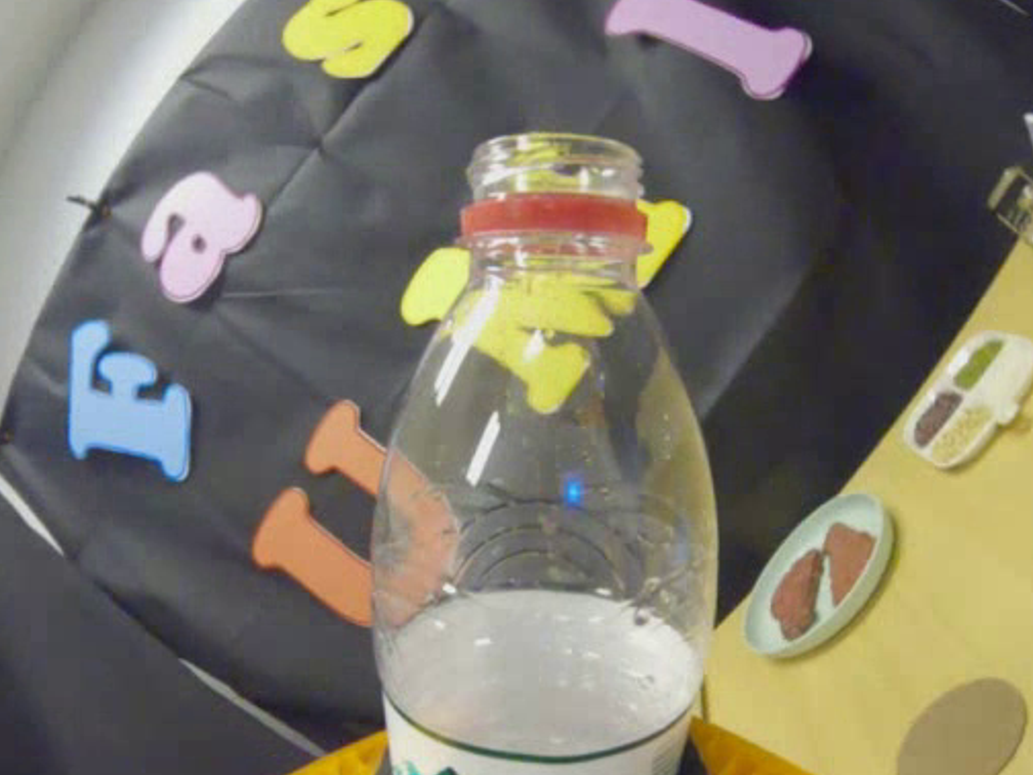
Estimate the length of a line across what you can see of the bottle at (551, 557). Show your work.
Physical size ≈ 5.2 cm
Opposite edges: (374, 557), (716, 557)
Size in pixels = 716 − 374 = 342 px
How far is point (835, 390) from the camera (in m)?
0.769
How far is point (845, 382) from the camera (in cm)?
76.5
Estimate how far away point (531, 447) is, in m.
0.090
